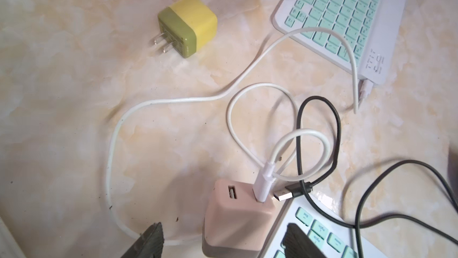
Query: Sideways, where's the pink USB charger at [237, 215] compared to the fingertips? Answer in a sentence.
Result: The TCP must translate sideways to align with the pink USB charger at [237, 215], by 0.4 inches right.
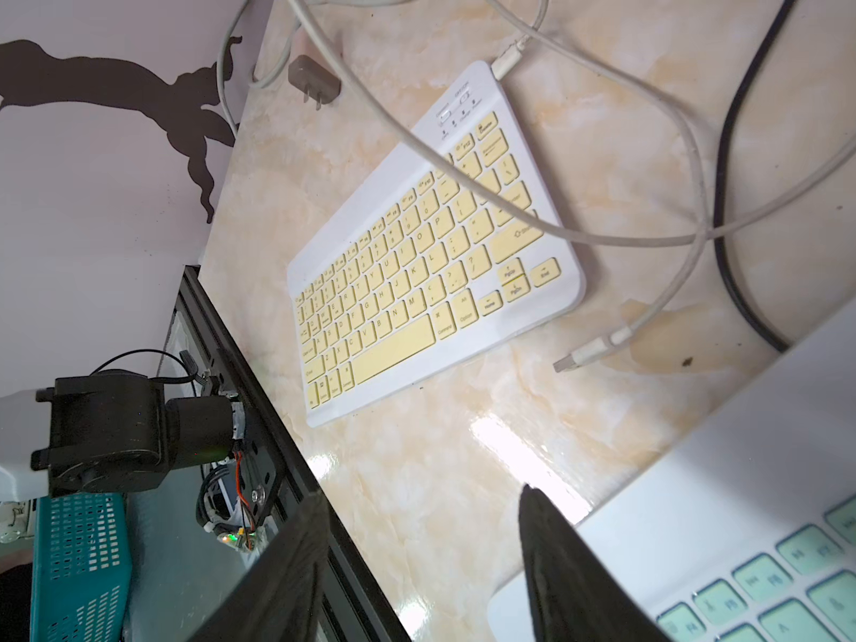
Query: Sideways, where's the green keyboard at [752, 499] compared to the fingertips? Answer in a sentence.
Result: The TCP must translate sideways to align with the green keyboard at [752, 499], by 4.5 inches right.
